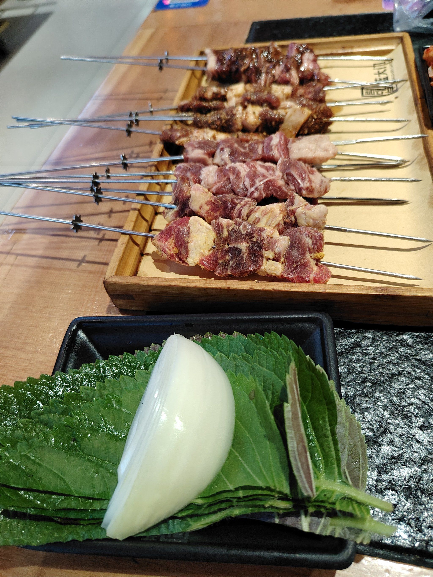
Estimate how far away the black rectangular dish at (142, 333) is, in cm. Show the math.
Endpoints: (36, 549), (355, 549)
Real size ≈ 17.9 cm
Size in the image = 355 − 36 = 319 px
Focal length ≈ 400 px
Distance from the camera = focal length × real size / size in the image = 400 × 17.9 / 319 = 22.4 cm
